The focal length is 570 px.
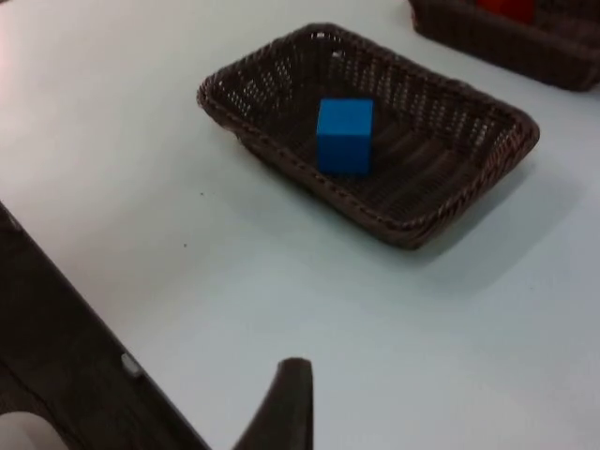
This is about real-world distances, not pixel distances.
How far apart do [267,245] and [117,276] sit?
0.132 meters

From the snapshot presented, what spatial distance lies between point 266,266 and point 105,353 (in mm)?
933

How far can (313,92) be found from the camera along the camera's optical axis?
2.098ft

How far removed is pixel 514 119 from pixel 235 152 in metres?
0.272

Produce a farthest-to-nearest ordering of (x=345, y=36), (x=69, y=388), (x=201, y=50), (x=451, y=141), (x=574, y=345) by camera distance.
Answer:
(x=69, y=388)
(x=201, y=50)
(x=345, y=36)
(x=451, y=141)
(x=574, y=345)

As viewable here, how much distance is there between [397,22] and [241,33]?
205mm

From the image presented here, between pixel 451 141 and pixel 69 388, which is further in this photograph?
pixel 69 388

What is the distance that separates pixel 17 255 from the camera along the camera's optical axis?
139.7 centimetres

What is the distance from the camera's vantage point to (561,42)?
591mm

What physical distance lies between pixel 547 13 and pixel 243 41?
0.383 meters

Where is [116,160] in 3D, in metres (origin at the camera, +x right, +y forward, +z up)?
(-0.190, 0.598, 0.084)

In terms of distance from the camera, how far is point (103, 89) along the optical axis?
0.684 m

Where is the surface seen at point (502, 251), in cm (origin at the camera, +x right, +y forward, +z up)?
(17.5, 49.4, -0.9)

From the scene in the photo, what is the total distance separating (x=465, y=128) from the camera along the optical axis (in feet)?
1.807

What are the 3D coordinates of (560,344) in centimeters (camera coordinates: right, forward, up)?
(19.6, 43.2, -7.7)

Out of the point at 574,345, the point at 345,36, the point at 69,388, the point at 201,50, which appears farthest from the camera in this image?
the point at 69,388

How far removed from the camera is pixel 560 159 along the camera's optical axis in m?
0.567

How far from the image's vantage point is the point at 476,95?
0.535 metres

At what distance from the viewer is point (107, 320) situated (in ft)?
1.535

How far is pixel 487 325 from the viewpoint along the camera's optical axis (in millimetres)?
445

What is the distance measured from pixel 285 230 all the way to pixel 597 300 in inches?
10.37

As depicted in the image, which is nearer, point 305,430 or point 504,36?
point 305,430

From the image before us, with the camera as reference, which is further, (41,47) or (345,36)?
(41,47)
